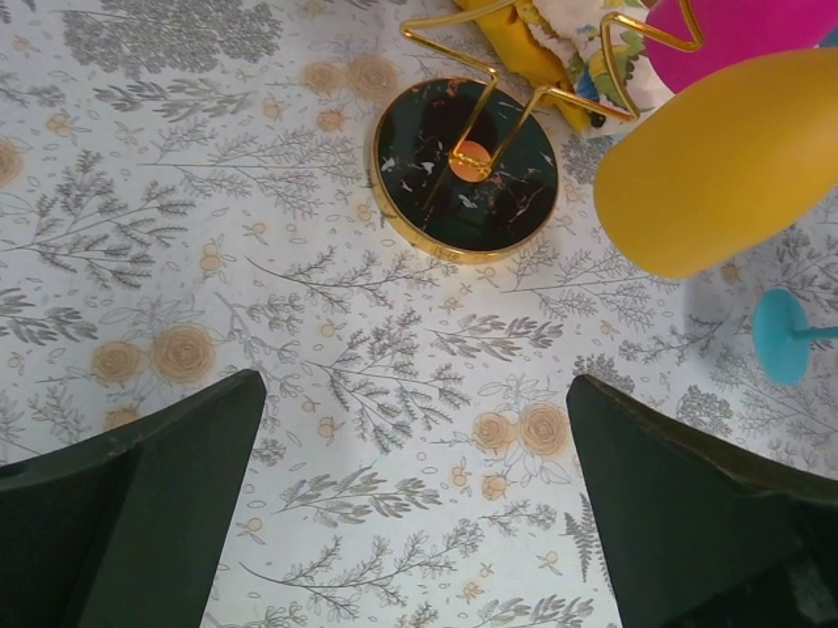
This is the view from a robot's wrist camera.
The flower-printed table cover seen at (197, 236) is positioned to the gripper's left.
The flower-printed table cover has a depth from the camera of 35.4 cm.
